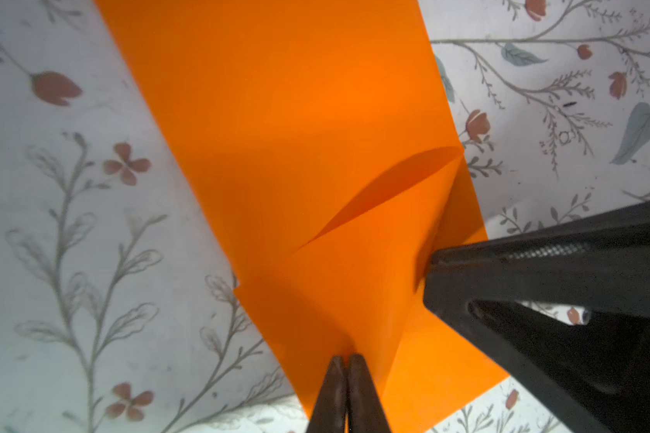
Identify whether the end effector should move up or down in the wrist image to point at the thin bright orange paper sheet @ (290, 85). up
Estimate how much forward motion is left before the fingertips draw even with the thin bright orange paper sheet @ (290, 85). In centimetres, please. 3.9 centimeters
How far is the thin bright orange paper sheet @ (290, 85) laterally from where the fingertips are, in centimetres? left: 1.9 centimeters
